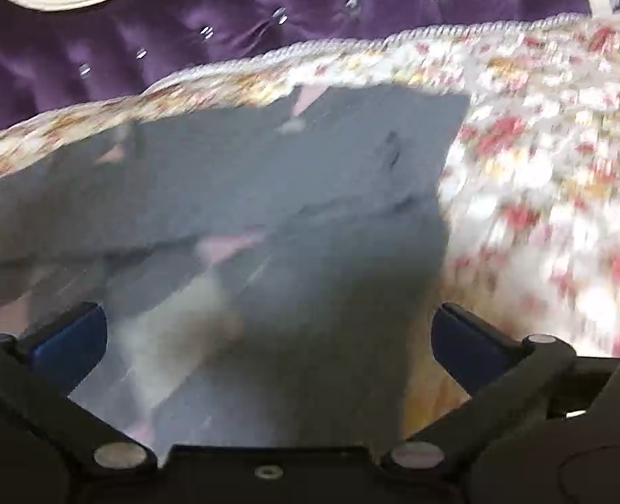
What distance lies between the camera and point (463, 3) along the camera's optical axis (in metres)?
0.482

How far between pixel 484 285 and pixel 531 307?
0.026 metres

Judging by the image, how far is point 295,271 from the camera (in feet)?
0.821

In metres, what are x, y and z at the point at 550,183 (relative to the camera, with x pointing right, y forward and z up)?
(0.143, 0.273, 0.037)

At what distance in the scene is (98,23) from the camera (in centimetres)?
56.0

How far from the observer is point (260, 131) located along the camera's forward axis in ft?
1.290

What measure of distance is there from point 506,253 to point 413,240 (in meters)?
0.049

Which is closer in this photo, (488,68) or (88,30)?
(488,68)

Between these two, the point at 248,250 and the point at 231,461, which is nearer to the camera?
the point at 231,461

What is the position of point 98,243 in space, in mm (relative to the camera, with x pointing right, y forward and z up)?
(-142, 320, 4)

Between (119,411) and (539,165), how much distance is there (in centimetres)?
27.0

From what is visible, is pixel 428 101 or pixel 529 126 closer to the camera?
pixel 529 126

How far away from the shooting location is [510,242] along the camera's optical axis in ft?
0.818

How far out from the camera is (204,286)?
0.844 ft

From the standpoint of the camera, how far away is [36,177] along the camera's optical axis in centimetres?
42.6

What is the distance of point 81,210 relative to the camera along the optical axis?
35.9 cm

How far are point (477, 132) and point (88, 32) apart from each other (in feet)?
1.674
